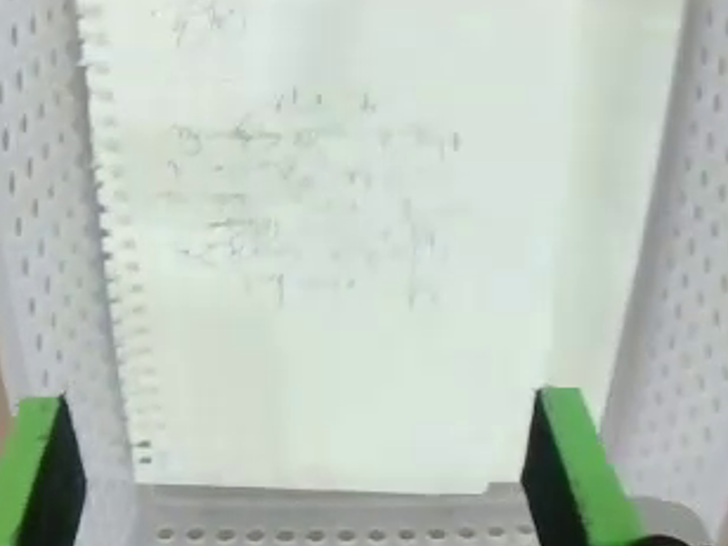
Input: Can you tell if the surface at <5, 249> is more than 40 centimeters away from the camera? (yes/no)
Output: no
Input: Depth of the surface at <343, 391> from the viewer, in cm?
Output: About 30.7 centimeters from the camera.
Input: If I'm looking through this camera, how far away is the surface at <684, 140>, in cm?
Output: Close to 26.0 centimeters.
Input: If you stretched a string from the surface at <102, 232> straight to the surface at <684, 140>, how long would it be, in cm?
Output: The distance is about 19.3 centimeters.
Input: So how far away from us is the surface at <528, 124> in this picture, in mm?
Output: I'd estimate 262 millimeters.
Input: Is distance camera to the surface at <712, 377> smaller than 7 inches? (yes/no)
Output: no
